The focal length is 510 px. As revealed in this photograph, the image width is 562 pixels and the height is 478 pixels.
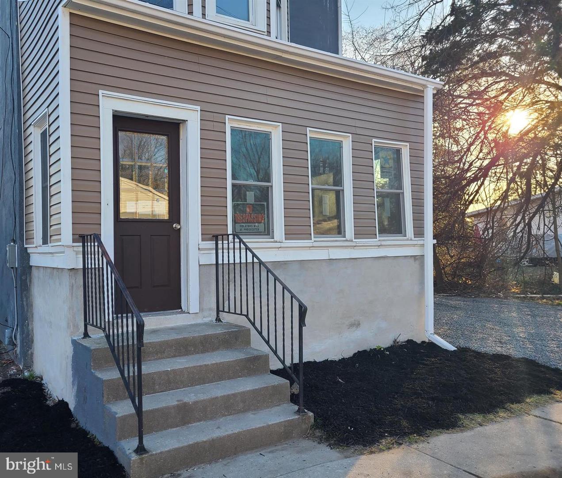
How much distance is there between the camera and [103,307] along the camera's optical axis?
13.5ft

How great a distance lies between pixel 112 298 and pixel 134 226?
1.33 metres

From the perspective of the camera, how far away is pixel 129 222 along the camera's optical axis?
5078 millimetres

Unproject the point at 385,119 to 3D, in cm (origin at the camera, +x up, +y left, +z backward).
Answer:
(164, -144, -694)

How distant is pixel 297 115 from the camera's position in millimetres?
6137

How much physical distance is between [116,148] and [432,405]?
3926mm

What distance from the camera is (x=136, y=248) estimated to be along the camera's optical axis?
16.7ft

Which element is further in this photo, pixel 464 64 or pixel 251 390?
pixel 464 64

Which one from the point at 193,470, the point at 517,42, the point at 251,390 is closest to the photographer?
the point at 193,470

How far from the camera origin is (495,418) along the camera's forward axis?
14.9 feet

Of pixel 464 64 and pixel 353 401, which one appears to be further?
pixel 464 64

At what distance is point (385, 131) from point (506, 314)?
5048mm

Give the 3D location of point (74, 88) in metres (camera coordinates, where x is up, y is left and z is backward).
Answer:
(1.38, 1.90, -4.63)

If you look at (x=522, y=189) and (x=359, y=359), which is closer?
(x=359, y=359)

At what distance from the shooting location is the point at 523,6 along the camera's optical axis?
953cm

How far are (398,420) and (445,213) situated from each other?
9360mm

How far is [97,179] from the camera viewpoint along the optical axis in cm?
473

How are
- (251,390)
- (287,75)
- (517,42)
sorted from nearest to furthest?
1. (251,390)
2. (287,75)
3. (517,42)

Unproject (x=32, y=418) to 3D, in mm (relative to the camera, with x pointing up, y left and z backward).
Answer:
(-1546, 2141, -4344)

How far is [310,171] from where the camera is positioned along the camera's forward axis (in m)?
6.24

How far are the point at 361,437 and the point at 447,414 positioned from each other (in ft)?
3.21

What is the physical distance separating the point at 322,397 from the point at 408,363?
1.65 m

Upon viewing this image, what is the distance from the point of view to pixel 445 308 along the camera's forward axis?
35.5 ft
